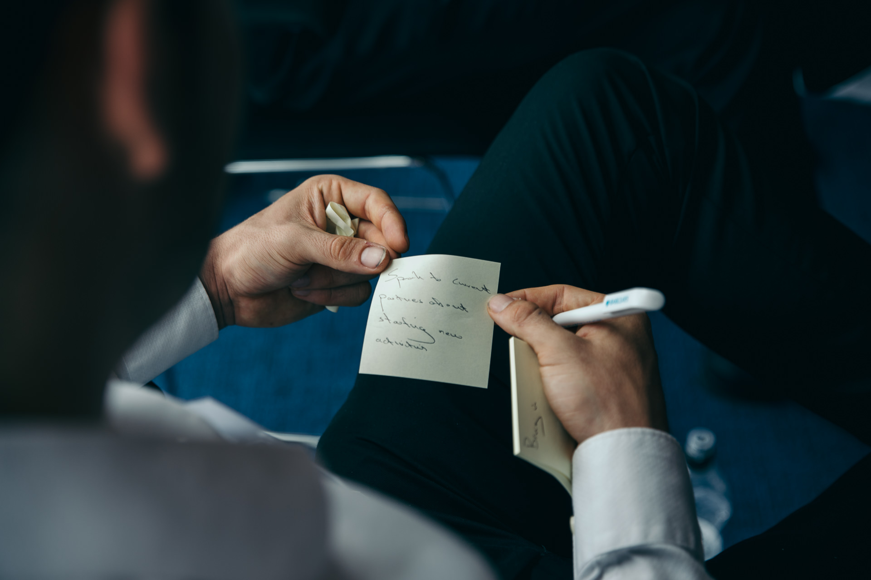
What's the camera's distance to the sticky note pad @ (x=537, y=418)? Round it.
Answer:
Close to 44 cm.
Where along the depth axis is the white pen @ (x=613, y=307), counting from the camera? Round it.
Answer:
42 cm.
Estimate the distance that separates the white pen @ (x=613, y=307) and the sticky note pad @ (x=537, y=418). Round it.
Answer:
That's roughly 8 cm.
